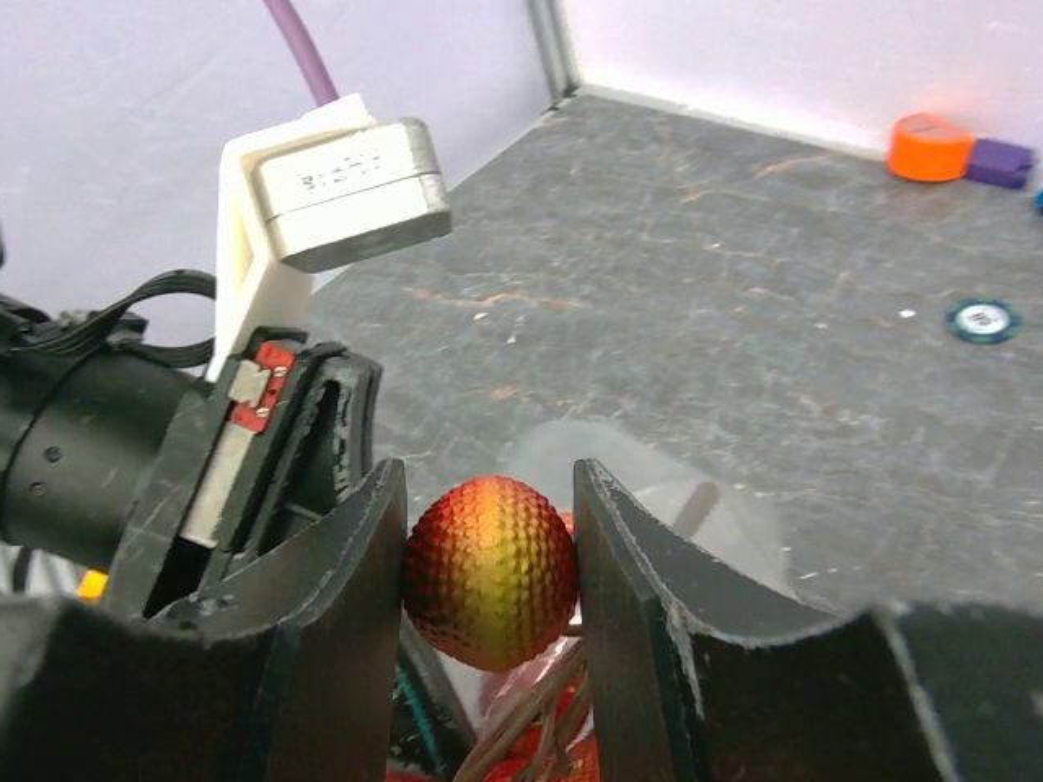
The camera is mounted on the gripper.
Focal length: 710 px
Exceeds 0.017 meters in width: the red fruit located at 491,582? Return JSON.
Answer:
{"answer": true}
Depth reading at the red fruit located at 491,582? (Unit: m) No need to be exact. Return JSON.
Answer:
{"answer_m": 0.12}
